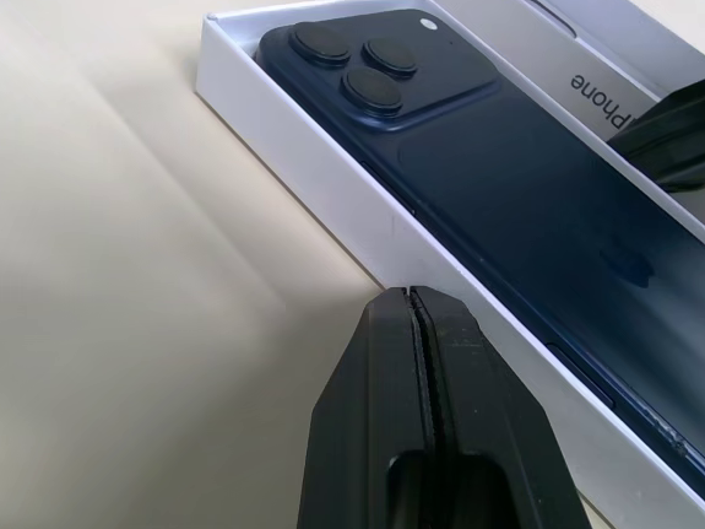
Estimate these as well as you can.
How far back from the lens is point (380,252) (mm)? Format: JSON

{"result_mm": 100}

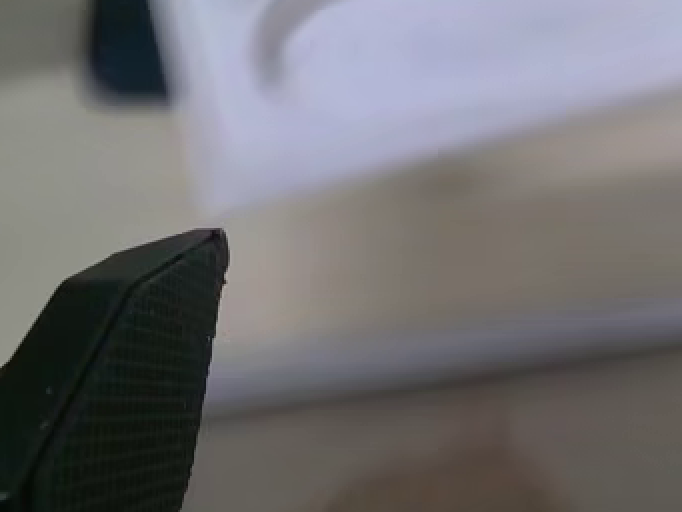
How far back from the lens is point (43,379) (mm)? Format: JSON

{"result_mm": 67}

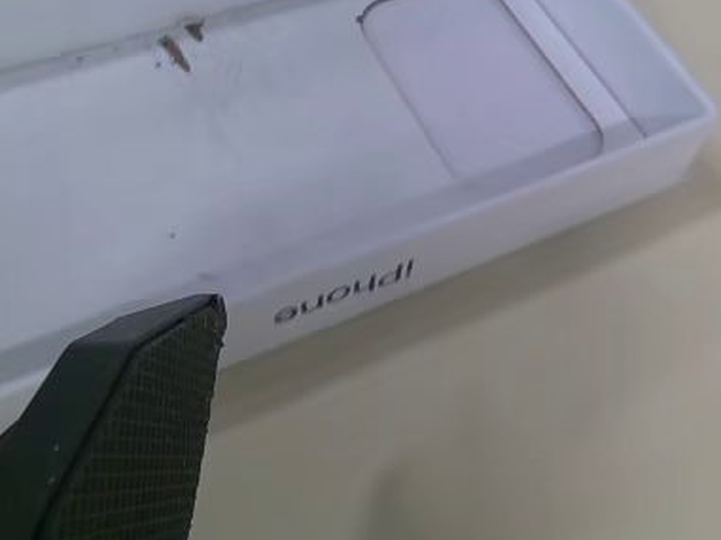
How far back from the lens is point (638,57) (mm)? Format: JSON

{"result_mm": 181}

